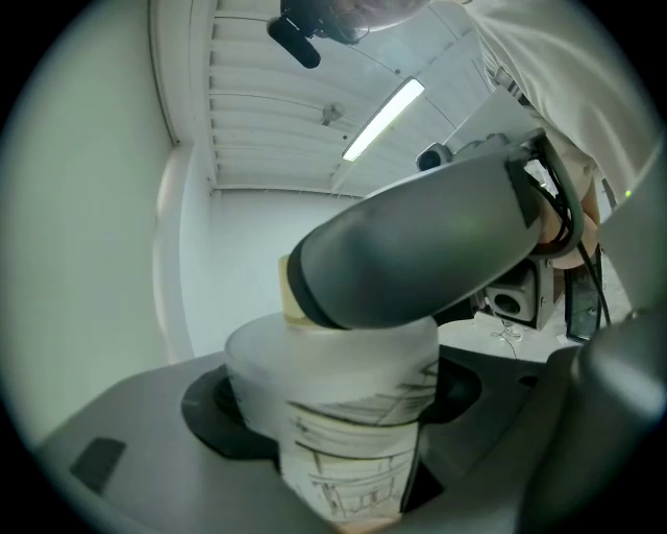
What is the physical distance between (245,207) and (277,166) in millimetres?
777

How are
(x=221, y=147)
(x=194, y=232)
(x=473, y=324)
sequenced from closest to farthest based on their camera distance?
(x=194, y=232) → (x=221, y=147) → (x=473, y=324)

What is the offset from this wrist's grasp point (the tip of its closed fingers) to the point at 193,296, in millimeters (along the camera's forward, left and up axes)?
(925, 1187, -205)

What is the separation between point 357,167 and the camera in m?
2.331

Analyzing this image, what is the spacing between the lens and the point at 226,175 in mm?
1888

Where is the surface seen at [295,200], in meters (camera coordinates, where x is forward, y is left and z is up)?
(2.449, 0.650, 1.082)

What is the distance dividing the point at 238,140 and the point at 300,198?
1301 mm

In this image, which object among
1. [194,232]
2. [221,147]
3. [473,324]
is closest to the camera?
[194,232]

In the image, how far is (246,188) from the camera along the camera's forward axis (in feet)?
6.783

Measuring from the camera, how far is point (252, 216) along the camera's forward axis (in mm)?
2115

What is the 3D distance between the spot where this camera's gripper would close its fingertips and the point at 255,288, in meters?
2.180

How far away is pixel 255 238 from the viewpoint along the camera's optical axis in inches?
82.41

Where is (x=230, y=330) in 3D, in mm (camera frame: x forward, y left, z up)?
(1739, 1350, -839)

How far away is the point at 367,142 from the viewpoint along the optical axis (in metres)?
1.441

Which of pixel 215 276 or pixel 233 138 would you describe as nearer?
pixel 233 138

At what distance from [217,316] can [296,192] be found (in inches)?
87.99

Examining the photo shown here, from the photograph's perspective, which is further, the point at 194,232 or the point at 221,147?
the point at 221,147

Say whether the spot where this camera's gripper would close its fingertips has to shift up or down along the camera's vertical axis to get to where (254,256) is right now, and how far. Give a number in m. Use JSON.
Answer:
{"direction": "up", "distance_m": 0.191}

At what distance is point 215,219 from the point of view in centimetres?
185.2

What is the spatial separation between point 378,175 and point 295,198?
1.585 meters

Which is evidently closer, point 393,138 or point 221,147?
point 221,147

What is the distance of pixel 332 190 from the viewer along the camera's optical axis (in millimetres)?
2643

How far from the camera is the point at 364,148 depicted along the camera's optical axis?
1.534 meters

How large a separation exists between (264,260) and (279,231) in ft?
1.660

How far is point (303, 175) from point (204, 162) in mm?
1484

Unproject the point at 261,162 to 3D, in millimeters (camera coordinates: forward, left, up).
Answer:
(1855, 1037, 1465)

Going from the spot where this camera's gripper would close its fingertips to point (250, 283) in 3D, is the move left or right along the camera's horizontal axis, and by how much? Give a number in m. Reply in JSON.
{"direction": "left", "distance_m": 1.146}
